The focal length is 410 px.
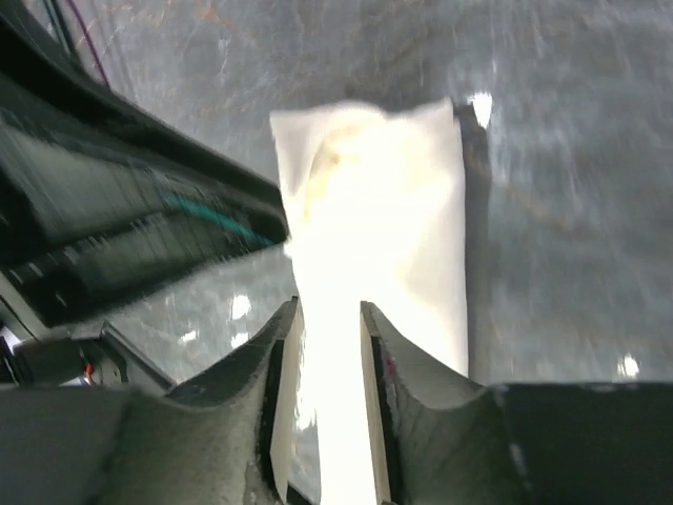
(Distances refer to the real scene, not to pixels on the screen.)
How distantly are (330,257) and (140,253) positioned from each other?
0.095m

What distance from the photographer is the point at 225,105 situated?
23.2 cm

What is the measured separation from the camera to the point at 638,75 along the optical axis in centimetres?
11.9

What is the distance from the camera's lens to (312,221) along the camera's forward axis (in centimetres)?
19.7

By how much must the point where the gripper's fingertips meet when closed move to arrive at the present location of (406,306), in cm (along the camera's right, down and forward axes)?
(3.4, 0.3, 3.5)

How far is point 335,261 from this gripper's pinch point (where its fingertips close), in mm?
57

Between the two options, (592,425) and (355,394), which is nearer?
(592,425)

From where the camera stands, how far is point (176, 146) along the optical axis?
0.144 m

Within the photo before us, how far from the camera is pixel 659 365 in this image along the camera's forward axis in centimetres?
13.5

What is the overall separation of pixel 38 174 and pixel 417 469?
0.118 meters

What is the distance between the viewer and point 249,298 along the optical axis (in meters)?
0.268

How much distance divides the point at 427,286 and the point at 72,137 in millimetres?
135

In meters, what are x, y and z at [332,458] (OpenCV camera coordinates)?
(-0.001, 0.128, 0.256)

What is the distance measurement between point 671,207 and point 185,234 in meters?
0.150

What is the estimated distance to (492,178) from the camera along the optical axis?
0.501 ft

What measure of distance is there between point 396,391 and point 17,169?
0.369ft

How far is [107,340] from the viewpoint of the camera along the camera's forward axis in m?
0.450

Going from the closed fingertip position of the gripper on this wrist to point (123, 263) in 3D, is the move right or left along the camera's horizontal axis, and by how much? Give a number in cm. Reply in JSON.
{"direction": "left", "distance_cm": 6.6}

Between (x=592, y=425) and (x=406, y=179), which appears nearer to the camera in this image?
(x=592, y=425)

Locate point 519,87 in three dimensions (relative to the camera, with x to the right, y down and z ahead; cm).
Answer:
(6.3, -5.6, 13.9)

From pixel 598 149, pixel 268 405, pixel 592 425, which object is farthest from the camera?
pixel 598 149

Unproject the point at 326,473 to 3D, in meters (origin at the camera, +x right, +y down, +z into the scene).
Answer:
(-0.005, 0.139, 0.258)

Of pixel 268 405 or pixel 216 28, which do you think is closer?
pixel 268 405

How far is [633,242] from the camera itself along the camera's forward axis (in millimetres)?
131

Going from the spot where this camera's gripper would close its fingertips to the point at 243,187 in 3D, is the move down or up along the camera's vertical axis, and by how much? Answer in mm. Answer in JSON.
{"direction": "up", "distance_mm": 45}

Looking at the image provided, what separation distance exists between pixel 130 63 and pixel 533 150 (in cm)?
26.8

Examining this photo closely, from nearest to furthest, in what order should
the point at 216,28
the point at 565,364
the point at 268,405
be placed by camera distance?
the point at 268,405 → the point at 565,364 → the point at 216,28
